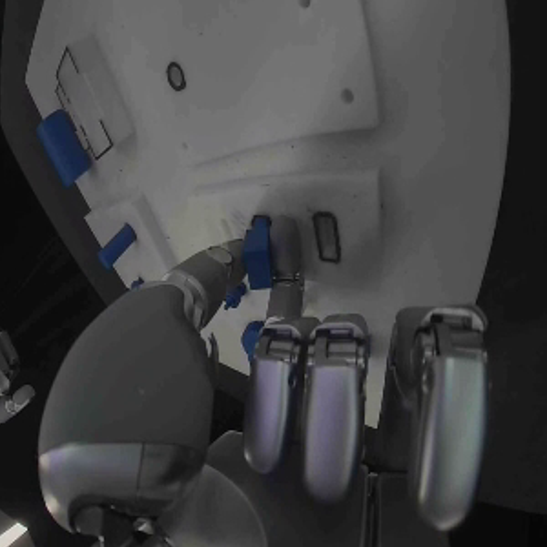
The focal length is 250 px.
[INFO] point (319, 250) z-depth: 0.13 meters
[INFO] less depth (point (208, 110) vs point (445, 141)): point (445, 141)
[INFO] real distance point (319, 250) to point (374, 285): 0.03 meters
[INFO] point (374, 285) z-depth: 0.12 meters
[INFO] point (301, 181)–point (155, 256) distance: 0.16 meters
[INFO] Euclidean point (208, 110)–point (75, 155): 0.17 meters
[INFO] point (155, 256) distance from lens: 0.21 meters
